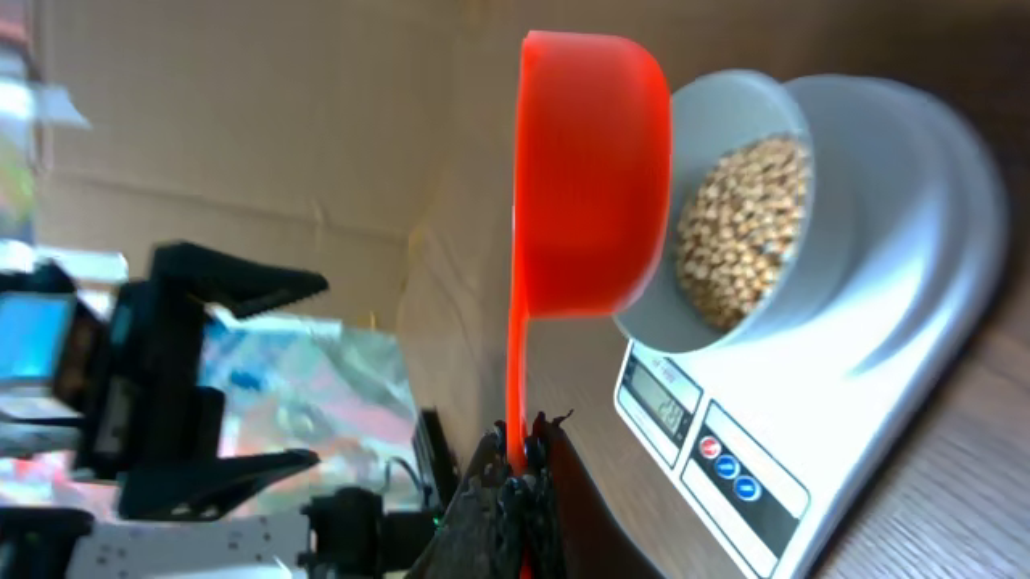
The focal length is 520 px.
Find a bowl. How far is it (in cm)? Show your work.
Pixel: (734, 106)
Opposite edges: (718, 344), (784, 89)
Span in pixels = √((784 − 718)² + (344 − 89)²) = 263 px
True span ≈ 11.1 cm
Distance from the camera = focal length × true span ÷ span in pixels = 520 × 11.1 ÷ 263 = 21.9 cm
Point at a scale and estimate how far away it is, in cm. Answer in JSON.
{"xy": [766, 418], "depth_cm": 23.9}
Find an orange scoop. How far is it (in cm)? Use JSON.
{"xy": [596, 129], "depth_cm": 9.8}
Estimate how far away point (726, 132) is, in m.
0.240
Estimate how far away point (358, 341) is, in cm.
108.3
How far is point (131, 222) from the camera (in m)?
0.855
